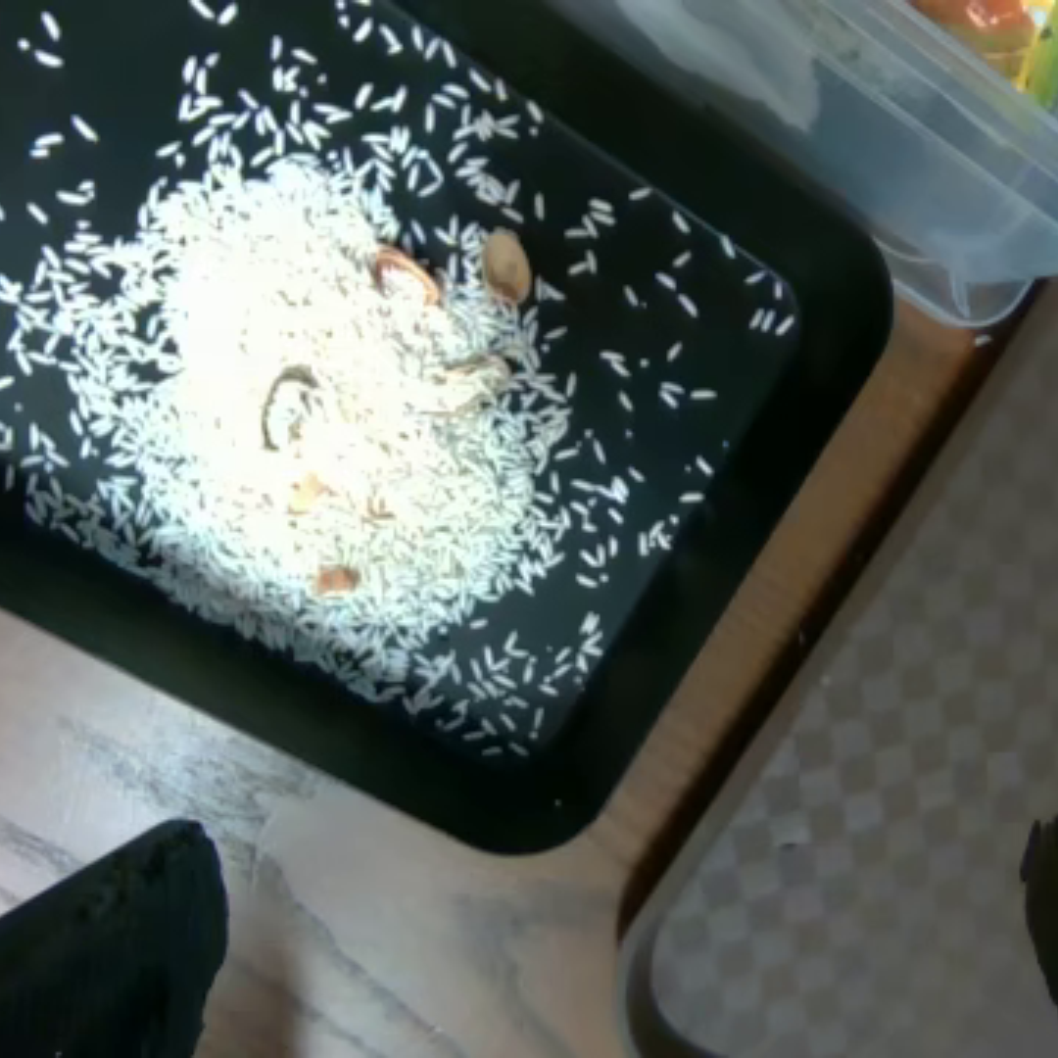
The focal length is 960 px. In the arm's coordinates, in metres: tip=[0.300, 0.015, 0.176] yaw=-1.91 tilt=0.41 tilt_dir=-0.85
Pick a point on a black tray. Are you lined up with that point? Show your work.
Black tray: at (509, 803)
Where the gripper would land: (484, 583)
Gap right in the picture ≈ 0.005 m
Gap up in the picture ≈ -0.061 m
Picture right, in the arm's axes = (cos(yaw), sin(yaw)) = (cos(-1.91), sin(-1.91)) = (-0.333, -0.943)
Picture up, in the arm's axes = (-sin(yaw), cos(yaw)) = (0.943, -0.333)
Move = gap right * picture right + gap up * picture up = 0.005 * (-0.333, -0.943) + (-0.061) * (0.943, -0.333) = (-0.059, 0.016) m
Target = tip + move = (0.300, 0.015) + (-0.059, 0.016) = (0.241, 0.031) m
Distance to move = sqrt((-0.059)^2 + 0.016^2) = 0.061 m
Lined up (within 0.02 m)? 0.061 >= 0.02, so no
